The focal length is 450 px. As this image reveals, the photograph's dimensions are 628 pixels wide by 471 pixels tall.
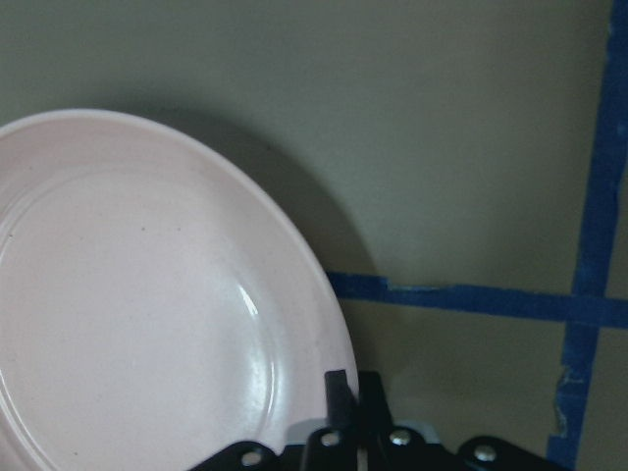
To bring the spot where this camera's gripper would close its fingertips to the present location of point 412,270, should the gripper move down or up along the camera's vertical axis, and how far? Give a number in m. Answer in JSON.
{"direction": "up", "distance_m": 0.046}

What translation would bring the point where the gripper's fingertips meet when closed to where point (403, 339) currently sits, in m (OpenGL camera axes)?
(0.019, 0.020, -0.006)

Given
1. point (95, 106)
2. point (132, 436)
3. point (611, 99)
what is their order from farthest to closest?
1. point (132, 436)
2. point (95, 106)
3. point (611, 99)

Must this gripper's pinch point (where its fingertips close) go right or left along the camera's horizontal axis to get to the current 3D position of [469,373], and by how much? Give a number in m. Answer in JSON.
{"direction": "right", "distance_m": 0.042}

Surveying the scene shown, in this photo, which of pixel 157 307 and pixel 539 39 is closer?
pixel 539 39

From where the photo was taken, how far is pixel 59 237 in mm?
191

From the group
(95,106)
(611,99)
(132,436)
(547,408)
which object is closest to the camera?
(611,99)

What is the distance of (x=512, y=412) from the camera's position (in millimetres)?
161

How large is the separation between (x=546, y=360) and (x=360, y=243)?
2.94 inches

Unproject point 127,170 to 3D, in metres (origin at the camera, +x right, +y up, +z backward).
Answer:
(-0.073, 0.026, -0.174)

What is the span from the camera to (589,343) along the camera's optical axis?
0.151 m

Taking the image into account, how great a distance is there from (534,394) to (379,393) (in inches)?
2.35

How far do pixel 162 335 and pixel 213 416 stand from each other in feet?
0.131

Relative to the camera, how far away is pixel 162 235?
0.588 ft

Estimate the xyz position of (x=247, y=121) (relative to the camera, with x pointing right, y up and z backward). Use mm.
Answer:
(-25, 42, -166)

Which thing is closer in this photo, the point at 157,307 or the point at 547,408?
the point at 547,408

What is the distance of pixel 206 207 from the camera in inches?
6.74

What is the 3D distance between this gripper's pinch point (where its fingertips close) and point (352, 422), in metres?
0.036

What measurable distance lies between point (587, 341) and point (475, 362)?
3.6 cm

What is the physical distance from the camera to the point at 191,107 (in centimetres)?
17.0

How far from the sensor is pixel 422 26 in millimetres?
145

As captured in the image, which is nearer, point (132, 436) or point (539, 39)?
point (539, 39)

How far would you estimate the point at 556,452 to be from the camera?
160 millimetres

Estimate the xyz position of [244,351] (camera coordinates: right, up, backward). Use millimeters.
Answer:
(-28, -45, -180)

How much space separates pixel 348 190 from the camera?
0.161 m

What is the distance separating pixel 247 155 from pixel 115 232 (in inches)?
2.55

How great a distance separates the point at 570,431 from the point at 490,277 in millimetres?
61
